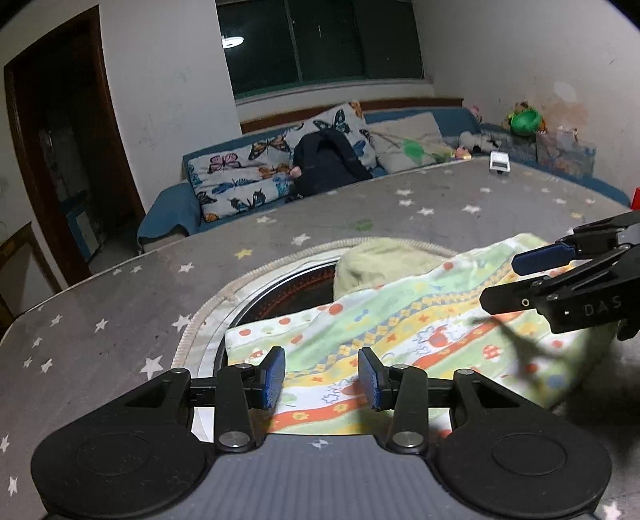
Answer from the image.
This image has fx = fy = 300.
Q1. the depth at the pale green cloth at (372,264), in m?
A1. 0.248

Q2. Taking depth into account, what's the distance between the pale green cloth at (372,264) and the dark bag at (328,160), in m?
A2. 1.303

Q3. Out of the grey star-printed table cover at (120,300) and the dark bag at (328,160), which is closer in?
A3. grey star-printed table cover

